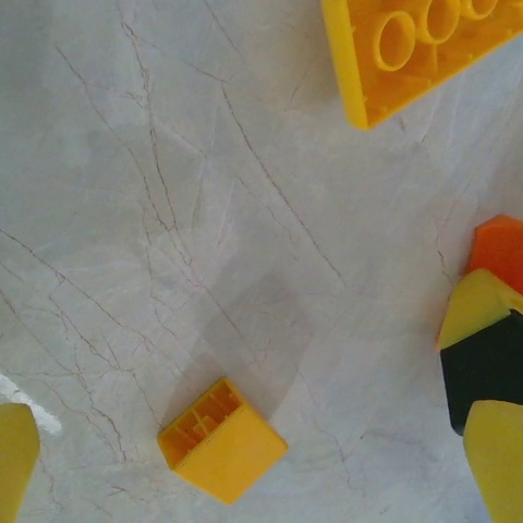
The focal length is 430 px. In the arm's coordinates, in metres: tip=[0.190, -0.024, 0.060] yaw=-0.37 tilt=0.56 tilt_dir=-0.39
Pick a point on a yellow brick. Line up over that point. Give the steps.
Yellow brick: pixel (222, 439)
Going straight down, the gripper lands at: (166, 322)
Gap right in the picture ≈ 0.009 m
Gap up in the picture ≈ -0.040 m
Picture right, in the arm's axes = (cos(yaw), sin(yaw)) = (cos(-0.37), sin(-0.37)) = (0.932, -0.362)
Picture up, in the arm's axes = (-sin(yaw), cos(yaw)) = (0.362, 0.932)
Move = gap right * picture right + gap up * picture up = 0.009 * (0.932, -0.362) + (-0.040) * (0.362, 0.932) = (-0.006, -0.041) m
Target = tip + move = (0.190, -0.024) + (-0.006, -0.041) = (0.184, -0.065) m
Distance to move = sqrt((-0.006)^2 + (-0.041)^2) = 0.041 m
Lined up before moving (within 0.02 m)? 0.041 >= 0.02, so no
